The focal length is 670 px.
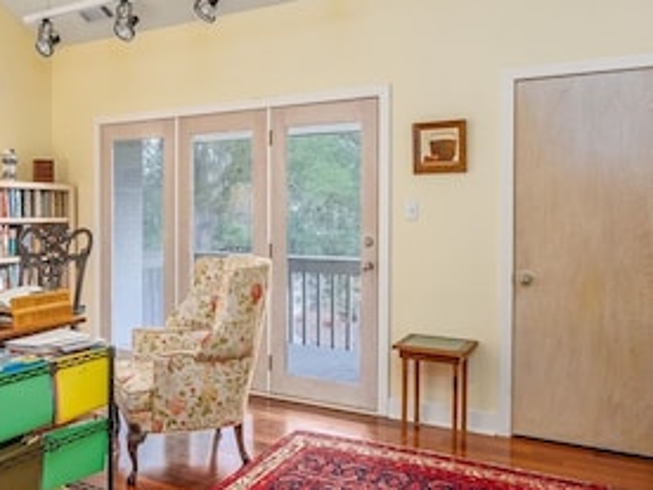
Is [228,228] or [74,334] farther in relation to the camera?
[228,228]

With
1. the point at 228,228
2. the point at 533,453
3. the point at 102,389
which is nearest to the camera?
the point at 102,389

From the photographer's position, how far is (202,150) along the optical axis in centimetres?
472

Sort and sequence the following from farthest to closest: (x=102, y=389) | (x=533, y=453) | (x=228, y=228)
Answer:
(x=228, y=228), (x=533, y=453), (x=102, y=389)

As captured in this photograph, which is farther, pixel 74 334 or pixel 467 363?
pixel 467 363

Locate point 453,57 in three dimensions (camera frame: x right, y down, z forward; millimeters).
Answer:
(684, -1080, 4050)

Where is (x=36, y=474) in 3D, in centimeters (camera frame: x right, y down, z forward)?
(-104, 82, 224)

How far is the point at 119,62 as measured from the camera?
16.2ft

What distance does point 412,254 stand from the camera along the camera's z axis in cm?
420

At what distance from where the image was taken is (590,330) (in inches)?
152

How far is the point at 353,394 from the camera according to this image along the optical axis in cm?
437

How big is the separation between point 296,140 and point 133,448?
89.4 inches

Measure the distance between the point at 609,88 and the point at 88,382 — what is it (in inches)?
118

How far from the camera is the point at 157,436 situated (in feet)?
12.1

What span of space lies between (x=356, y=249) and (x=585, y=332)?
1.33m

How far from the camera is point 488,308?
13.3 ft

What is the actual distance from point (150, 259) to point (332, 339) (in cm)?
155

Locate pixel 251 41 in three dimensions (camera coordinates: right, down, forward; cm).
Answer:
(-53, -138, 450)

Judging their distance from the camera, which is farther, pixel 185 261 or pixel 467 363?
pixel 185 261

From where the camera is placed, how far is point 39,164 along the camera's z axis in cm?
492

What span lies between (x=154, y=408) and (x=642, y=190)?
2.67m

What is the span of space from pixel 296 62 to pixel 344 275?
55.8 inches

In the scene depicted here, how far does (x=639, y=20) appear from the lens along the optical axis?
12.2ft
